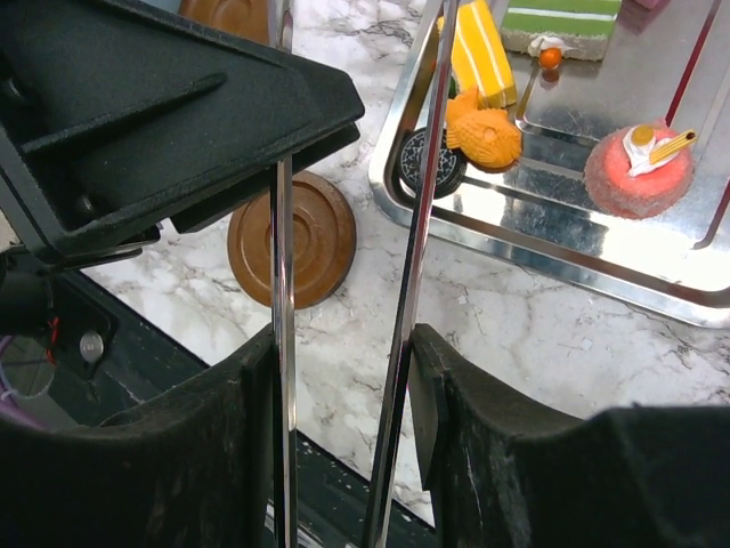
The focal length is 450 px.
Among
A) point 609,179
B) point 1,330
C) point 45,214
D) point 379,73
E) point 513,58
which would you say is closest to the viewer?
point 45,214

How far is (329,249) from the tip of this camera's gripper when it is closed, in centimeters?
19.2

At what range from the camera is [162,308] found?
0.403 metres

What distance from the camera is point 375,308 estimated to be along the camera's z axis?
33.3cm

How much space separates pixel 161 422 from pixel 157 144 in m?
0.074

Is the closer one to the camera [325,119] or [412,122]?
[325,119]

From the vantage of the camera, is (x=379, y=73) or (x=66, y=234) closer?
(x=66, y=234)

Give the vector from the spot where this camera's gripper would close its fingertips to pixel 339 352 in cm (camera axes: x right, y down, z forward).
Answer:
(-1.4, 4.0, 19.3)

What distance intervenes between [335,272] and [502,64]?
17.6 cm

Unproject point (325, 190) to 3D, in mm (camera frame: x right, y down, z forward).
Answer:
(-31, -64, 337)

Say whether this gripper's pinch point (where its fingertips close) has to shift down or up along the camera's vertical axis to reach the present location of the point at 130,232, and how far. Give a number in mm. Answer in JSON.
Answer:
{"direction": "up", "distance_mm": 29}

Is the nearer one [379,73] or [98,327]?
[379,73]

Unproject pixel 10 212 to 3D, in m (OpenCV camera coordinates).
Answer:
(-0.081, -0.014, 0.101)

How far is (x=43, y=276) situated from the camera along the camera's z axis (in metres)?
0.442

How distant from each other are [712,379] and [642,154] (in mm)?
137

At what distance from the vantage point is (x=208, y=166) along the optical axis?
0.375ft

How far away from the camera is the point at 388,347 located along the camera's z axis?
0.329 metres

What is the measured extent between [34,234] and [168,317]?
12.58 inches

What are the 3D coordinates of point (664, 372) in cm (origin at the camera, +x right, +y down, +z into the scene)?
(17.9, 5.8, 26.8)

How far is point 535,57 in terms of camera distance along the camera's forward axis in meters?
0.294

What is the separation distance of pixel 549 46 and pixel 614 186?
96mm

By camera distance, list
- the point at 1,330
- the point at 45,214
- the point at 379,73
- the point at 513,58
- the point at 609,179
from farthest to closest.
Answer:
the point at 1,330 > the point at 379,73 > the point at 513,58 > the point at 609,179 > the point at 45,214

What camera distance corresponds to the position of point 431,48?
31.5 centimetres

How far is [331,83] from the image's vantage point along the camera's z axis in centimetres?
12.0

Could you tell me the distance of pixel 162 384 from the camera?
401 mm

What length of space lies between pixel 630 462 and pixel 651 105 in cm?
31.1

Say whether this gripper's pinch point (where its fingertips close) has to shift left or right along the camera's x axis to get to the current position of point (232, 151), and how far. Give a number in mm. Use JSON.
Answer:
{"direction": "left", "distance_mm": 28}
